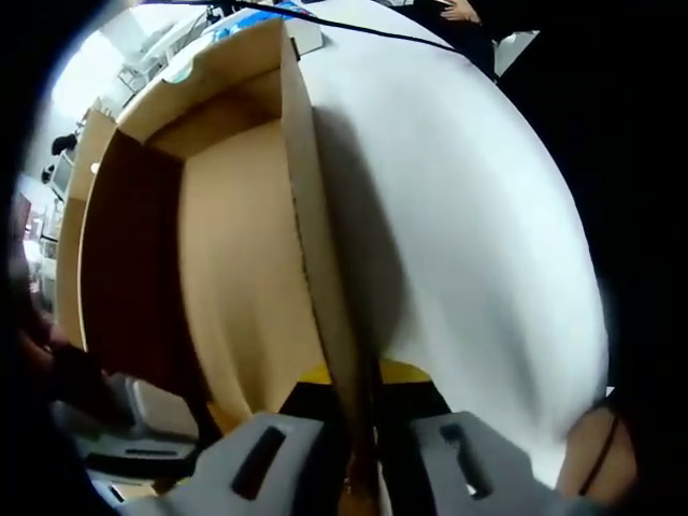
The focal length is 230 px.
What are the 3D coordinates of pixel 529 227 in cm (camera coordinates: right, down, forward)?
(12.4, -2.4, 12.9)

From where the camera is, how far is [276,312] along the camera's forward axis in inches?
5.11

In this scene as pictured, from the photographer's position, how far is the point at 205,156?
149mm

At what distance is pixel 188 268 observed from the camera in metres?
0.138

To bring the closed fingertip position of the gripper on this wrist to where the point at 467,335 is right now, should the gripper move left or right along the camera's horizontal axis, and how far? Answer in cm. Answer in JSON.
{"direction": "right", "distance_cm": 6.9}

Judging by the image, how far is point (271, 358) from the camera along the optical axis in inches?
4.98

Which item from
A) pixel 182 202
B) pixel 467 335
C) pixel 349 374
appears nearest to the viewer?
pixel 349 374

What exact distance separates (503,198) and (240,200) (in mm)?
187

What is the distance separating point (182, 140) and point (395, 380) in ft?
0.752

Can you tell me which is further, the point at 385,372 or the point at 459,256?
the point at 459,256

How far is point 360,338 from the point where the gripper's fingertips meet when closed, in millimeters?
7

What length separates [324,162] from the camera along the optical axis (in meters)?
0.146

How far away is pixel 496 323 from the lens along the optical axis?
12.2 centimetres

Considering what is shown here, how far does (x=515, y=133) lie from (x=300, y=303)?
22.1 cm

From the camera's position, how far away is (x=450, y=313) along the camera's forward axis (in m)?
0.126

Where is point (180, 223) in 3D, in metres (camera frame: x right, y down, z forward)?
(-0.148, -0.031, 0.144)

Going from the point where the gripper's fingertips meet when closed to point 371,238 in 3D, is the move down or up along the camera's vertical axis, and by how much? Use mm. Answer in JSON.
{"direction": "up", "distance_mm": 64}

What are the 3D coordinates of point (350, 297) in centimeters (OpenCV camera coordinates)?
(-0.4, 2.2, 13.2)

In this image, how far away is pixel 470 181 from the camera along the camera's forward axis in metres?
0.137

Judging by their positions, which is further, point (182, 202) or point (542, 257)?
point (182, 202)

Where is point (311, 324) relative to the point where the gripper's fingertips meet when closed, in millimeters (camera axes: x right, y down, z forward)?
(-25, -13, 3)

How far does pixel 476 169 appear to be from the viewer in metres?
0.138

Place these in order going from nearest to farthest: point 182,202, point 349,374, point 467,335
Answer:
1. point 349,374
2. point 467,335
3. point 182,202

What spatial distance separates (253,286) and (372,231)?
8.3 cm

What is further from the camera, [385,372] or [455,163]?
[455,163]

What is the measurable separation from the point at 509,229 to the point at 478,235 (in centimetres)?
2.6

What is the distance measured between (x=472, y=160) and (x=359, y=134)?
0.278ft
